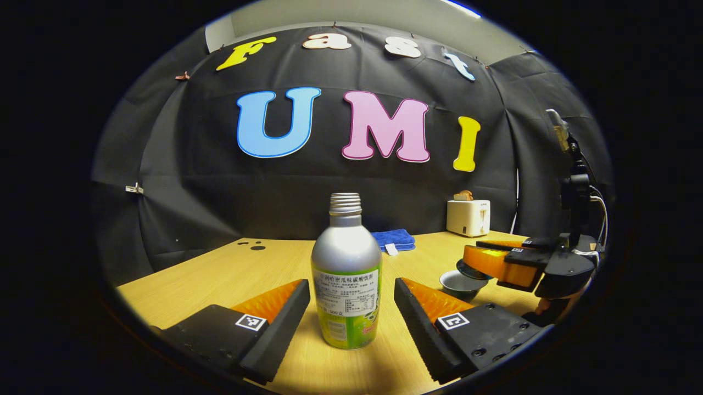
How much farther from the viewer is pixel (407, 207) than pixel (423, 244)? Round it. Reply in plain English.
Answer:
10 cm more distance.
pixel (236, 175) further than 30 cm from cam
Return a boolean.
Answer:
True
how far apart pixel (236, 175) and pixel (424, 304)
Round it. Reply in plain English.
Answer:
Roughly 64 cm in a straight line.
Please report the distance between the lens and pixel (322, 216). Round it. Reply in plain English.
Answer:
Roughly 58 cm from the viewpoint.
What's the camera depth reading for pixel (424, 304)? Round it. Reply in plain English.
Answer:
It's 9 cm away.
What is the depth value of pixel (347, 84)? Round it. Reply in plain English.
Answer:
Looks like 53 cm.
From the camera, how far is pixel (315, 153)? Round it. Reply in plain English.
Answer:
Around 54 cm.
